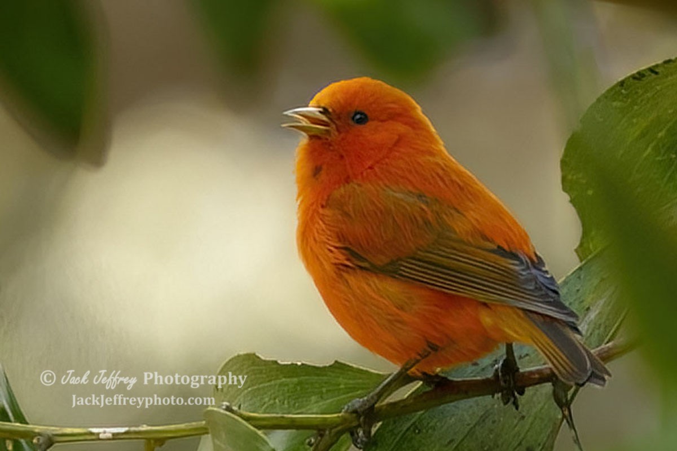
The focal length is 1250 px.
<question>How far into the scene is the orange bird @ (x=417, y=240), counting from the camera (millimeters)? Digits only.</question>
<answer>278</answer>
<question>Range to the spot at pixel (x=136, y=283) (millimeters)? Digits only.</question>
<answer>307</answer>
<question>Please report the distance between the lens and the spot at pixel (x=400, y=244). Measure in millimeters. Digits only.</question>
<answer>279</answer>
<question>Estimate depth: the spot at pixel (x=632, y=268). Measure in millimeters. Digits only.</question>
<answer>124</answer>
<question>Please report the distance between the lens and the spot at pixel (x=98, y=363). Measure in millimeters. Digits only.</question>
<answer>298</answer>
